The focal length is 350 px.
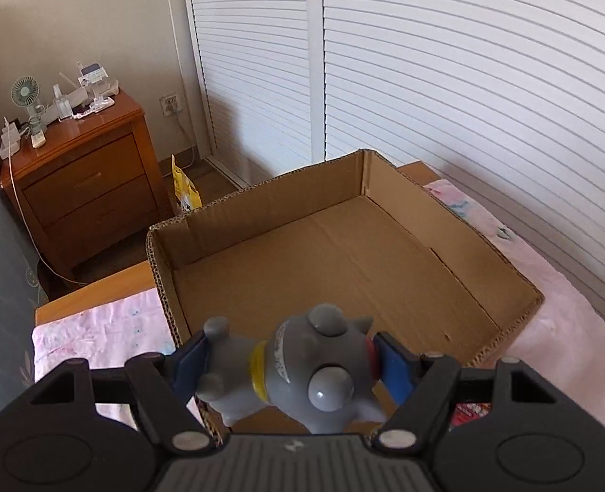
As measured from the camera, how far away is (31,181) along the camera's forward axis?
2.464 ft

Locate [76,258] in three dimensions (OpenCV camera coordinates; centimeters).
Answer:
(-75.3, 3.7, 99.9)

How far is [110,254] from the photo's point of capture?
1121 mm

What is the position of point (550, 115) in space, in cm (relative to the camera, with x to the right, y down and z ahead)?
(33.5, -17.7, 36.4)

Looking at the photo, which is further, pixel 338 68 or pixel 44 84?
pixel 44 84

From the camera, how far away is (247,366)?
0.420ft

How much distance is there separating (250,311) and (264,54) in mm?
808

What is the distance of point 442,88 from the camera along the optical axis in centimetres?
49.1

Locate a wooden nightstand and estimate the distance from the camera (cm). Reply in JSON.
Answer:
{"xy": [86, 173], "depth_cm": 86.9}

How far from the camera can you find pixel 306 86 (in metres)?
0.790

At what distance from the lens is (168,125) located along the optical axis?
4.463 feet

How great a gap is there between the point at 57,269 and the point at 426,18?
3.913ft

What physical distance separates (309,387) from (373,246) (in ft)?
0.841

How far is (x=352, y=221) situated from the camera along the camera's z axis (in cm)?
38.4

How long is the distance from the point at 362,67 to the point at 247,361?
0.618m

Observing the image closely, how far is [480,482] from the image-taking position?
43 millimetres

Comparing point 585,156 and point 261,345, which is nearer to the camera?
point 261,345

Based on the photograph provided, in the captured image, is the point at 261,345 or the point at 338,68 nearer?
the point at 261,345

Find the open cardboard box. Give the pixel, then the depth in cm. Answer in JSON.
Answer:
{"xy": [529, 301], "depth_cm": 23.4}
